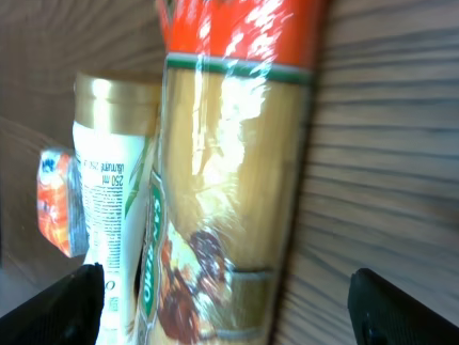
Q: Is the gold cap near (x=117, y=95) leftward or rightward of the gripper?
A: left
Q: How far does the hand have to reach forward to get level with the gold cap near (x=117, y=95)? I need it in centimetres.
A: 9.4
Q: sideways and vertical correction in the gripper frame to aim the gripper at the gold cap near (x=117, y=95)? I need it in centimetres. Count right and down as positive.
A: -5.4, -2.9
